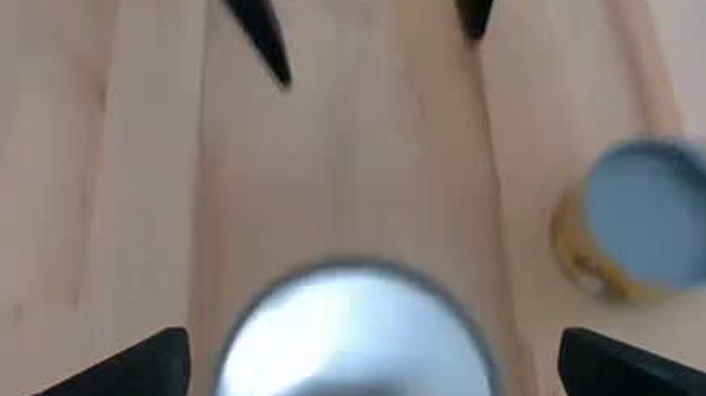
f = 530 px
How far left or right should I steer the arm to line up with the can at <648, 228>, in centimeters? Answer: Around 11.2 centimeters to the right.
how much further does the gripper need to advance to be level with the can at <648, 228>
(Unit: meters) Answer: Approx. 0.101 meters.
